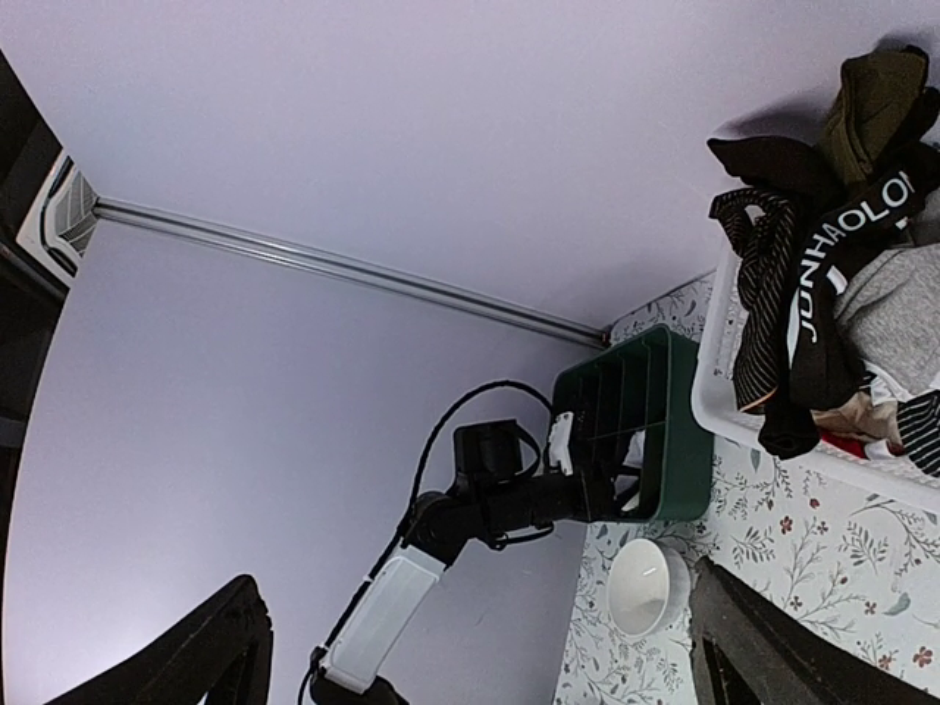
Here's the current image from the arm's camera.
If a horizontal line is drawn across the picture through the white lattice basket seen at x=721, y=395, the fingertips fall below it.
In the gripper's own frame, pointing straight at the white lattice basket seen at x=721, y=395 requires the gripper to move down.
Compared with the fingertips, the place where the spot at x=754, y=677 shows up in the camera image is lower.
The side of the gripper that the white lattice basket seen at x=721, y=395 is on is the right.
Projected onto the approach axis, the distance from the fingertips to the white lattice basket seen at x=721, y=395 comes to 12 inches.
